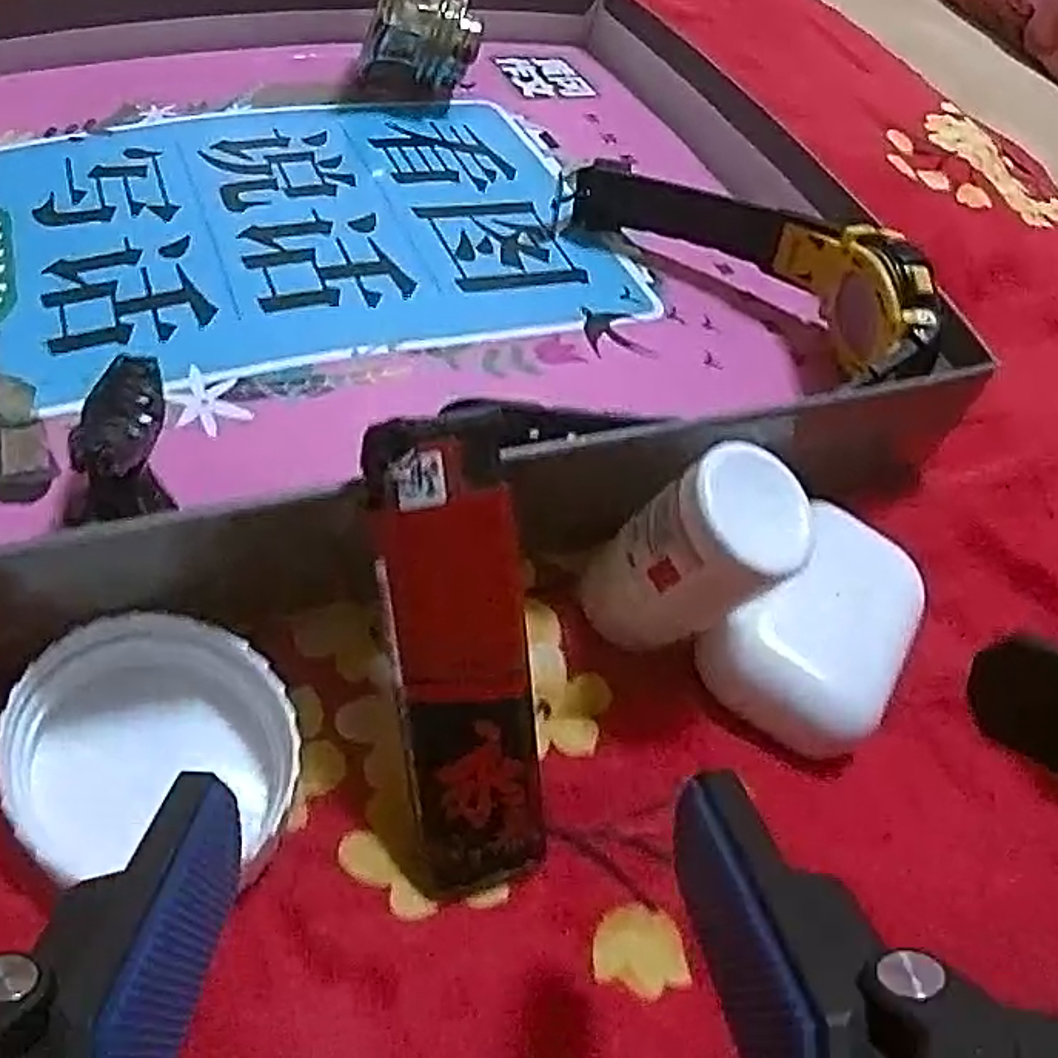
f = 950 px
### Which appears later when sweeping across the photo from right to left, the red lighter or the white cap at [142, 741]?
the white cap

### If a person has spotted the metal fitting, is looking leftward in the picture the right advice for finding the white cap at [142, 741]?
yes

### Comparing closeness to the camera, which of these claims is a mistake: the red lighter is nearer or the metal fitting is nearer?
the metal fitting is nearer

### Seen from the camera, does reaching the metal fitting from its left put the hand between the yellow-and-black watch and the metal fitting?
no

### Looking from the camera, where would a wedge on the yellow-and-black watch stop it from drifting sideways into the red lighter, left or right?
left

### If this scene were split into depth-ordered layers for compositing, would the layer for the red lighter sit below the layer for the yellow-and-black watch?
no

